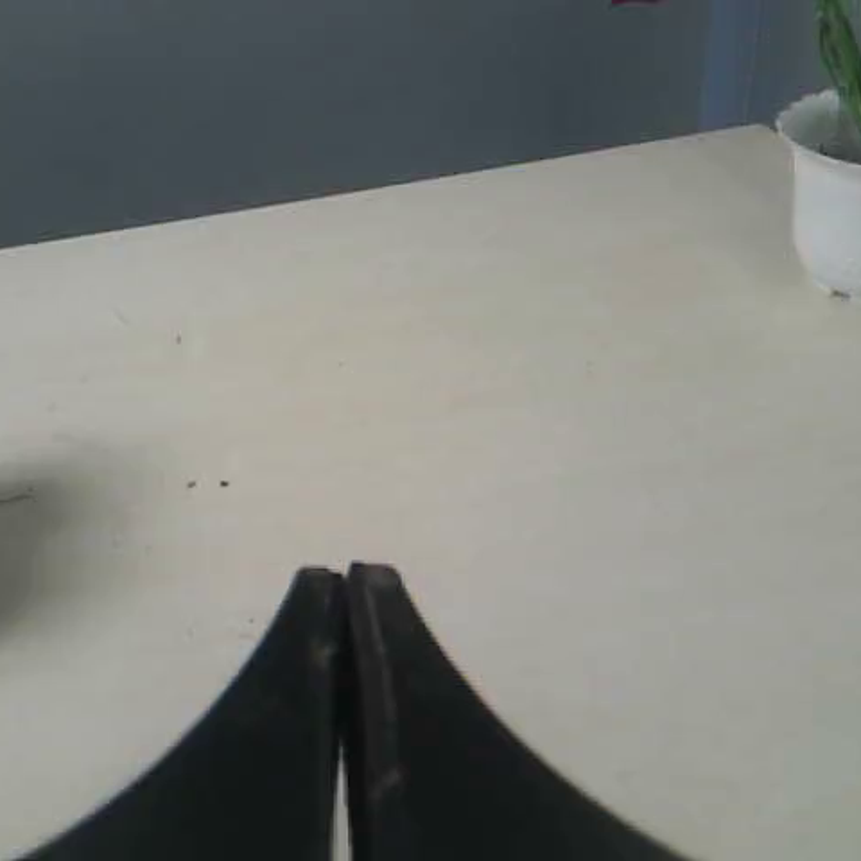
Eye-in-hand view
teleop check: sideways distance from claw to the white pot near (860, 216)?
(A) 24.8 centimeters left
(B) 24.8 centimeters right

(B) 24.8 centimeters right

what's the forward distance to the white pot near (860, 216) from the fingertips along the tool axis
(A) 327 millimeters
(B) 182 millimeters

(A) 327 millimeters

